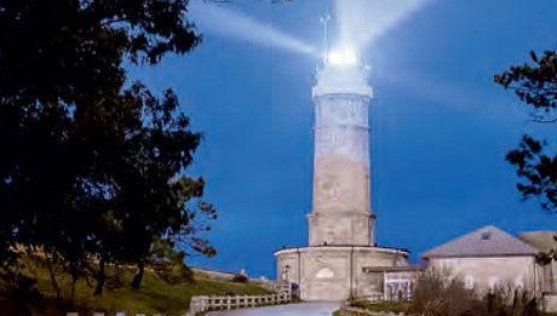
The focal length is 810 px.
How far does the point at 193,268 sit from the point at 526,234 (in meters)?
29.1

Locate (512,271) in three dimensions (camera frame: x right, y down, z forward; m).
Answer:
(16.50, 8.04, 56.05)

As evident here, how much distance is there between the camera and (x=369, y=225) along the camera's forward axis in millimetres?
73323

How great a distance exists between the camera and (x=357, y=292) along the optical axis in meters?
67.8

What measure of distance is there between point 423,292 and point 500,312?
7.72 m

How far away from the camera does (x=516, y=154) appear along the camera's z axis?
83.3 ft

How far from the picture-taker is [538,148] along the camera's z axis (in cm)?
2492

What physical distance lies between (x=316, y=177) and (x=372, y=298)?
16765 mm

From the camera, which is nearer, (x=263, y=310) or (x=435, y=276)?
(x=435, y=276)

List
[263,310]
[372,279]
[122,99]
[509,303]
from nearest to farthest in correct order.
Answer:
[122,99] → [509,303] → [263,310] → [372,279]

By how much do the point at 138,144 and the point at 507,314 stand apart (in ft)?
40.6

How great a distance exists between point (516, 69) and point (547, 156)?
116 inches

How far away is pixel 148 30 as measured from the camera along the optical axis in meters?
17.9

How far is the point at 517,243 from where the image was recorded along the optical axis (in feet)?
188

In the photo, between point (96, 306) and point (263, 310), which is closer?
point (96, 306)

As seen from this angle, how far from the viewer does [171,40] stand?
18684 mm

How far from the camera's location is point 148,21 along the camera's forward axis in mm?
17749

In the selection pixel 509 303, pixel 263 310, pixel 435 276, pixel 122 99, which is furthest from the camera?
pixel 263 310

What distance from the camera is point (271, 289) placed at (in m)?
68.4

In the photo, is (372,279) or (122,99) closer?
(122,99)

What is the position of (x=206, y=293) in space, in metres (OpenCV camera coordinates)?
(-5.21, 9.88, 59.78)

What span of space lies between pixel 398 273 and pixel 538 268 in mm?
12616

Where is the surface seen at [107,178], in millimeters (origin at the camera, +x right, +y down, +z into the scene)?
(-3277, 391, 15827)
